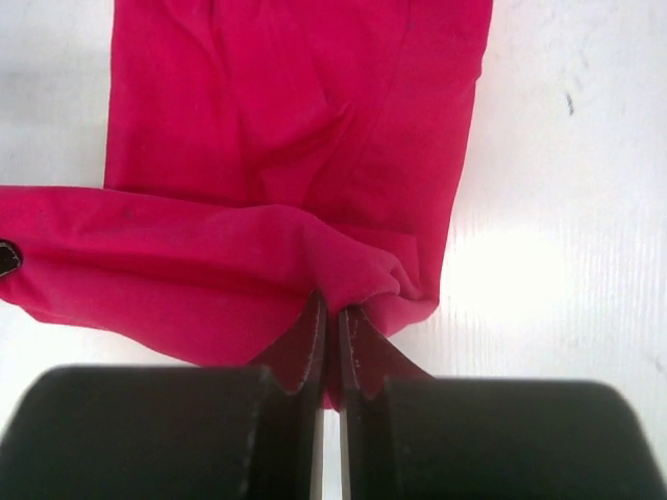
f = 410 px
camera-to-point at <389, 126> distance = 9.6 inches.
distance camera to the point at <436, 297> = 9.9 inches.
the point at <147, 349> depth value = 11.0 inches.
